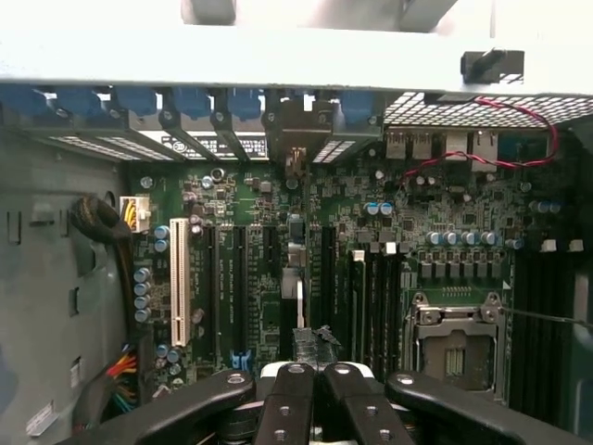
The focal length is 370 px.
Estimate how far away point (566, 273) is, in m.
0.265
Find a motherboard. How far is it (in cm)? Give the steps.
Pixel: (367, 250)
Edge pixels: (134, 259), (513, 269)
Size in the image = sqrt((513 - 134)**2 + (269 - 259)**2) = 379 px
Physical size ~ 27.3 cm
Distance from the camera = focal length * physical size / size in the image = 370 * 27.3 / 379 = 26.7 cm
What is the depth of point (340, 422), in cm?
8.8
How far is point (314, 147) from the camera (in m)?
0.178
